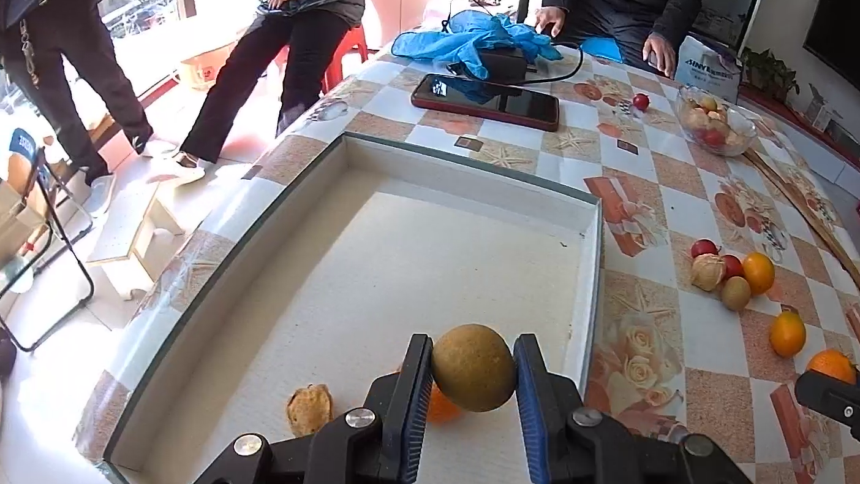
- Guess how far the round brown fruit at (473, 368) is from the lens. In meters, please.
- The camera is 0.102 meters from the round brown fruit at (473, 368).
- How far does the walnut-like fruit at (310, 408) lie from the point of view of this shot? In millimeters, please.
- Around 149 millimeters.
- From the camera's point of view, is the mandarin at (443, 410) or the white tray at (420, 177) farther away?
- The white tray.
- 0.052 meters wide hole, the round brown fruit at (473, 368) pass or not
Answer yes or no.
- Yes
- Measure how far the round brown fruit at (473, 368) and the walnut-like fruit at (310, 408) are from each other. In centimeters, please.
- Looks like 9.6 centimeters.
